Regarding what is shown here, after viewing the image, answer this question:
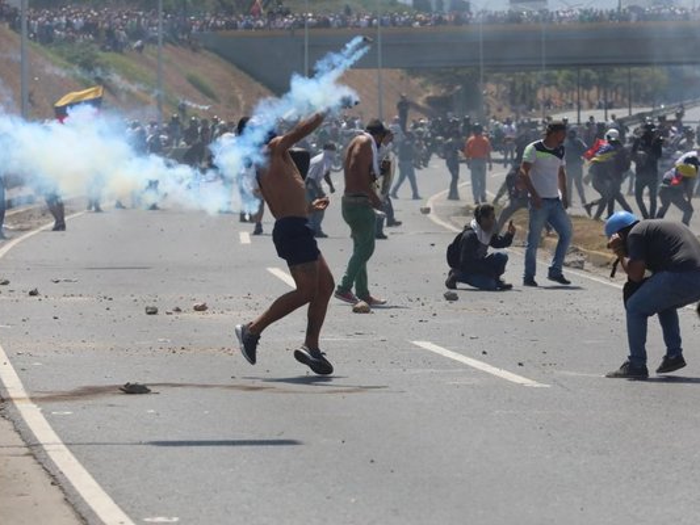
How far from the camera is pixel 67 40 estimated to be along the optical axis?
73644 mm

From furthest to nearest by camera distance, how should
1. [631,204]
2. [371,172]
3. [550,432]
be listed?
[631,204] > [371,172] > [550,432]

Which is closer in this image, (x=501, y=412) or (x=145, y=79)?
(x=501, y=412)

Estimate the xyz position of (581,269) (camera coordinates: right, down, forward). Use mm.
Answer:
(2963, 93, 23074)

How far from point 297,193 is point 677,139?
1391 inches

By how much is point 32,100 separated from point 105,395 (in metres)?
55.2

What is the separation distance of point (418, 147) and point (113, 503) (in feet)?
198

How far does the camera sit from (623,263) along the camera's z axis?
39.0 feet

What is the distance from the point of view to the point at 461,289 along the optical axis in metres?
20.2

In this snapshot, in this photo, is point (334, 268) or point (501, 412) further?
point (334, 268)

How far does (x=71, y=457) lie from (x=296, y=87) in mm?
9841

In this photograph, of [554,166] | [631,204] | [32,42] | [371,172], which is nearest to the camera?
[371,172]

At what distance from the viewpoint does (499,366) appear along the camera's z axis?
1302 cm

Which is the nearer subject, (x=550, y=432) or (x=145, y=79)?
(x=550, y=432)

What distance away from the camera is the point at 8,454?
9.36 metres

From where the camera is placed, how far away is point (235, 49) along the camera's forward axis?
262 ft

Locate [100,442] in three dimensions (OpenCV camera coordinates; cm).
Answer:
(-134, 97, 967)

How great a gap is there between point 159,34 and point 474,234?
4267 centimetres

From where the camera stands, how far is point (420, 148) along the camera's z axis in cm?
6905

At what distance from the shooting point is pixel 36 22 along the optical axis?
240ft

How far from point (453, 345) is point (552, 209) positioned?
258 inches

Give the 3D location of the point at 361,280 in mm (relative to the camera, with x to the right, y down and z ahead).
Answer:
(117, 176, 17843)

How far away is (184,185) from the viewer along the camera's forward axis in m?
32.3
